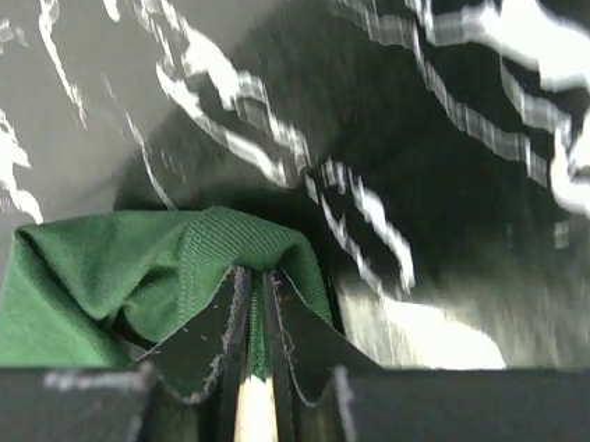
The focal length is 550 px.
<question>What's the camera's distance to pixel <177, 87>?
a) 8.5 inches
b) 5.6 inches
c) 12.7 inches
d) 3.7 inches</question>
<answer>b) 5.6 inches</answer>
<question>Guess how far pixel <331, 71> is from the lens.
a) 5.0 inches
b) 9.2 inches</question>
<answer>a) 5.0 inches</answer>
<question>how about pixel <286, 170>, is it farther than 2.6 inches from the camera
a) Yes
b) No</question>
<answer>a) Yes</answer>
